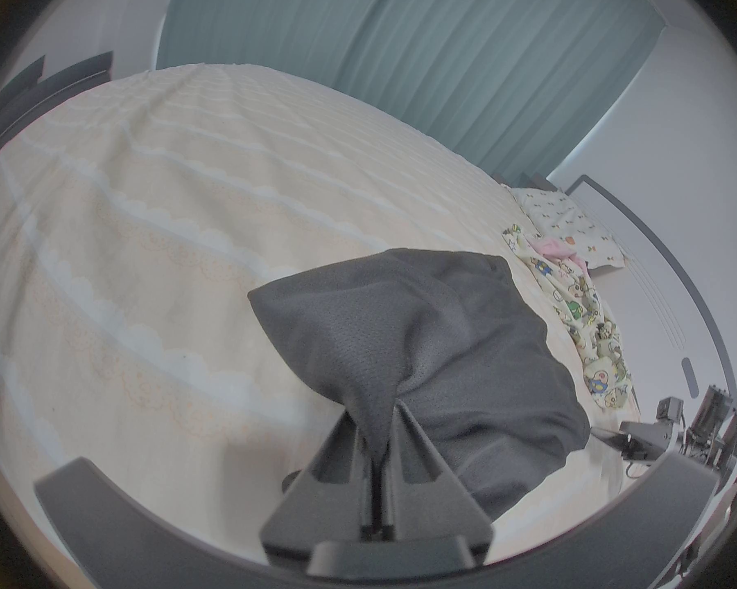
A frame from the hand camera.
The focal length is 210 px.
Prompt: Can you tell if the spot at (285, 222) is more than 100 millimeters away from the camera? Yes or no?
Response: Yes.

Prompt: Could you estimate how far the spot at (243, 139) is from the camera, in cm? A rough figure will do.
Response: 21 centimeters.

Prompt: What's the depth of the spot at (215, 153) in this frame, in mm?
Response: 170 millimeters.

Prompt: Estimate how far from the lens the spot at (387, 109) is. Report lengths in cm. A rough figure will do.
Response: 108 centimeters.

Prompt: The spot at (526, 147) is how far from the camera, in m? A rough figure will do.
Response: 1.10 meters.

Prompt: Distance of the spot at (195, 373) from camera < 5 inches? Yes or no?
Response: Yes.

